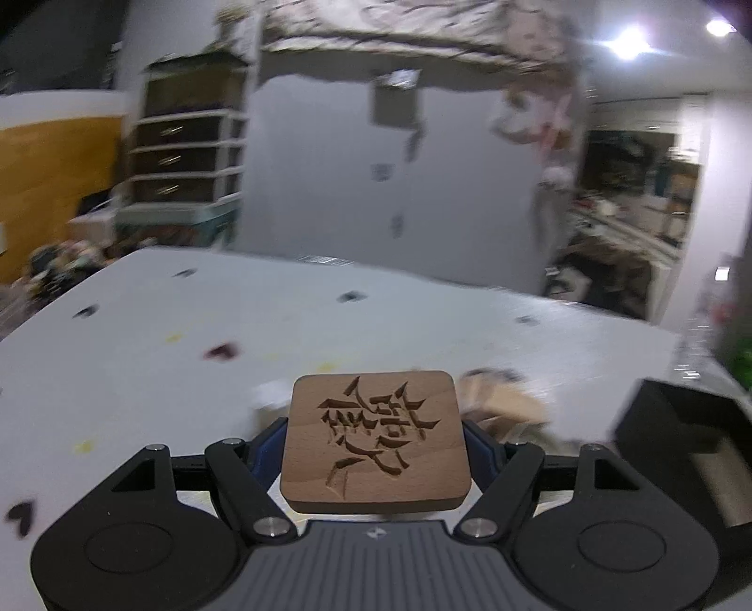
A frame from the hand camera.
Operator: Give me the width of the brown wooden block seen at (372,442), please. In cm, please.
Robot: approximately 6.2 centimetres
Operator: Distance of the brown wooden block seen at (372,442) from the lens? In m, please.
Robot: approximately 0.118 metres
